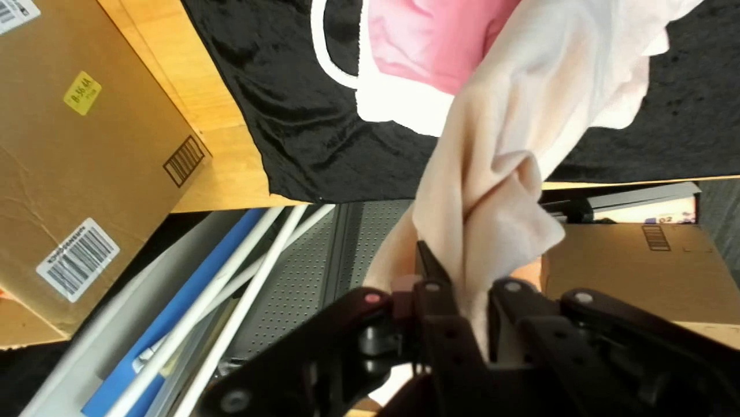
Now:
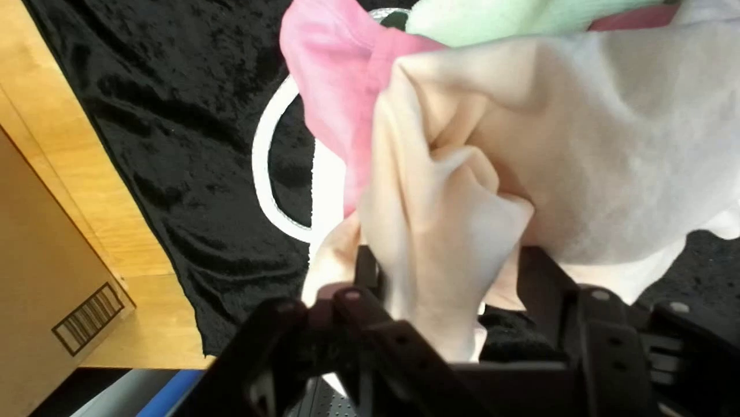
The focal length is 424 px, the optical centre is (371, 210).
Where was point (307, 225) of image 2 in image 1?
[354, 74]
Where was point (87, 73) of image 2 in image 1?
out of view
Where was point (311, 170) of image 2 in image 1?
[358, 24]
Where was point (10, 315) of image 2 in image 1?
[135, 152]
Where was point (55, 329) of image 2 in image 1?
[165, 166]
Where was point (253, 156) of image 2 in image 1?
[311, 15]
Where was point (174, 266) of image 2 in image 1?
[244, 117]
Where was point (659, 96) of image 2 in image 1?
out of view
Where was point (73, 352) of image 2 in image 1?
[177, 184]
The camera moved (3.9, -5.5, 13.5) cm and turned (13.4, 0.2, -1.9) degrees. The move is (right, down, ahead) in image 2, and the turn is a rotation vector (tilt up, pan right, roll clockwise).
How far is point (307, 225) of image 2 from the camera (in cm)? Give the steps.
Same point in image 1: (354, 74)
Lens distortion: small
Without the rotation = (354, 74) rotated by (-13.4, -0.2, 1.9) degrees = (356, 177)
Parallax in x = 356 − 307 = 49 px
Pixels from centre = 356 − 371 = -15 px
Depth = (focal length × move right − pixels from centre × move ahead) / parallax = (424 × 3.9 − (-15) × 13.5) / 49 = (1653.6 − (-202.5)) / 49 = 1856.1 / 49 = 37.9 cm
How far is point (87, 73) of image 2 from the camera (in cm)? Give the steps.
Same point in image 1: out of view, so can't triangulate
Depth by eye ≈ 36.2 cm
